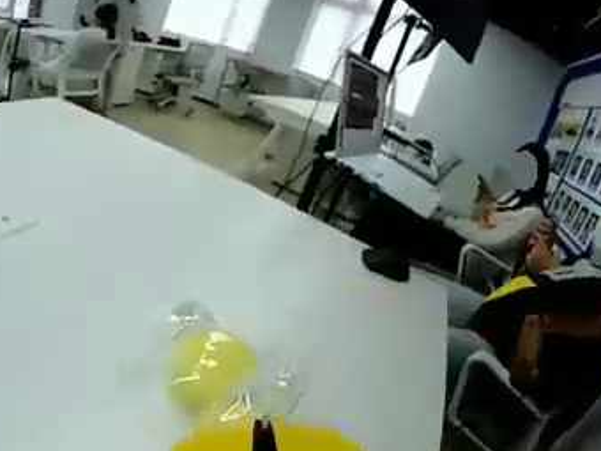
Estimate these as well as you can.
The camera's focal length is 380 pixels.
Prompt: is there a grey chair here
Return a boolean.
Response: true

